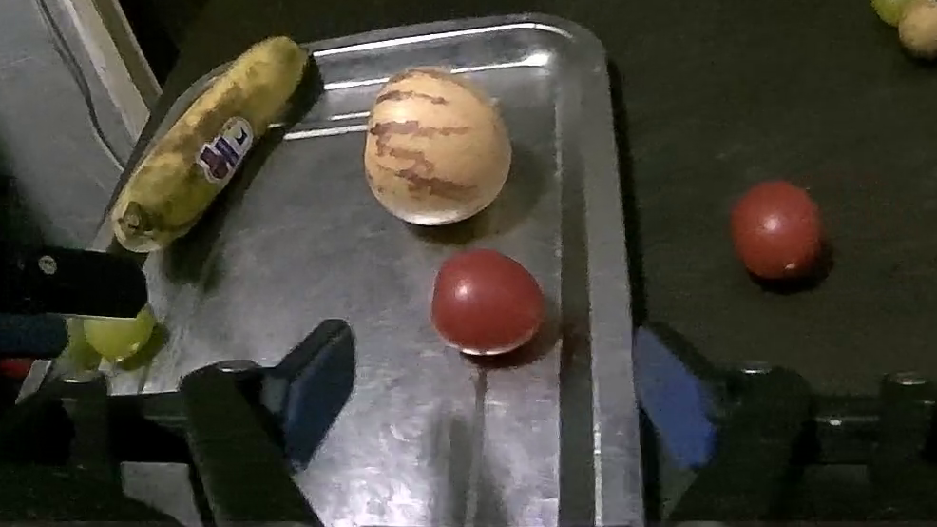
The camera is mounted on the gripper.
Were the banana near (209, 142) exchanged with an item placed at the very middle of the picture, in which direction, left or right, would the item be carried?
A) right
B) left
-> B
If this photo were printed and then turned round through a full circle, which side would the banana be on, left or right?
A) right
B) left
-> B
